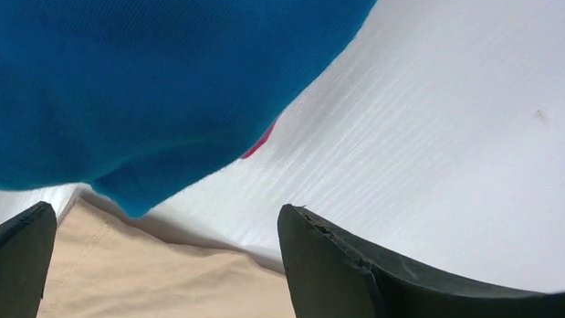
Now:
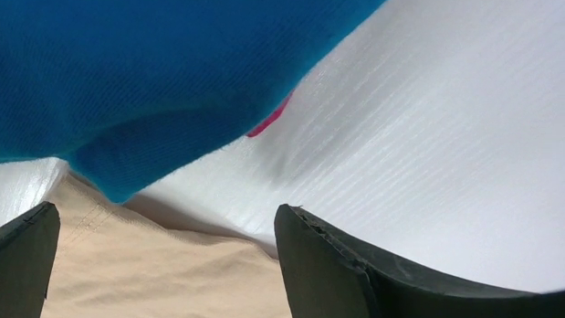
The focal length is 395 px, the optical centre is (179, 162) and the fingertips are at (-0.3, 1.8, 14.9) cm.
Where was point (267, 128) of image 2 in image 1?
[257, 151]
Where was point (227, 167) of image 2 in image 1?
[225, 185]
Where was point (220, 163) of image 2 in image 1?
[218, 182]
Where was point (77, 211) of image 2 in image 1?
[87, 230]
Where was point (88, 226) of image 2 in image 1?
[97, 243]
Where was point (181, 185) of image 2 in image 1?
[183, 203]
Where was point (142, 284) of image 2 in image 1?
[146, 296]
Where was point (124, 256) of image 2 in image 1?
[128, 270]
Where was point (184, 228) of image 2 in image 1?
[182, 243]
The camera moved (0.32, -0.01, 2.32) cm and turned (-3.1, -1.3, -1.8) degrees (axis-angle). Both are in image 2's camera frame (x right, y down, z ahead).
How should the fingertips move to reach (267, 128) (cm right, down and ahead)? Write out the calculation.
Same point in image 1: (257, 151)
Lens distortion: small
With the camera's turn undone = (257, 151) rotated by (3.1, 1.3, 1.8) degrees = (267, 132)
Shift in y = 132 - 128 = 4 px, too small to triangulate
Estimated depth: about 13.9 cm
Right of the camera = (x - centre x) * depth / focal length = (267 - 179) * 13.9 / 395 = 3.1 cm
Down from the camera = (y - centre y) * depth / focal length = (128 - 162) * 13.9 / 395 = -1.2 cm
From the fingertips = (right, down, depth) - fingertips = (3.1, -1.2, 13.9) - (-0.3, 1.8, 14.9) = (3.4, -3.0, -1.0) cm
Between the fingers? no
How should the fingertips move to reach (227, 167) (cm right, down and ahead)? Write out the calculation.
Same point in image 1: (225, 185)
Lens distortion: small
With the camera's turn undone = (225, 185) rotated by (3.1, 1.3, 1.8) degrees = (234, 165)
Shift in x = 234 - 227 = 7 px, too small to triangulate
Estimated depth: about 15.1 cm
Right of the camera = (x - centre x) * depth / focal length = (227 - 179) * 15.1 / 395 = 1.8 cm
Down from the camera = (y - centre y) * depth / focal length = (167 - 162) * 15.1 / 395 = 0.2 cm
From the fingertips = (right, down, depth) - fingertips = (1.8, 0.2, 15.1) - (-0.3, 1.8, 14.9) = (2.1, -1.6, 0.2) cm
Between the fingers? maybe
